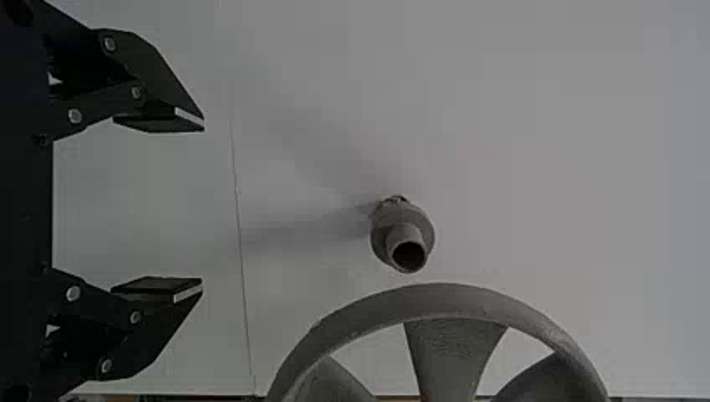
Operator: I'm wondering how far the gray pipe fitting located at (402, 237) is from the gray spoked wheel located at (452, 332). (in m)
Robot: 0.092m
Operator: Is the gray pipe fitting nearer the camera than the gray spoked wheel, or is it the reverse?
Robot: the gray spoked wheel
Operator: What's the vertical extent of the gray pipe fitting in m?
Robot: 0.123m
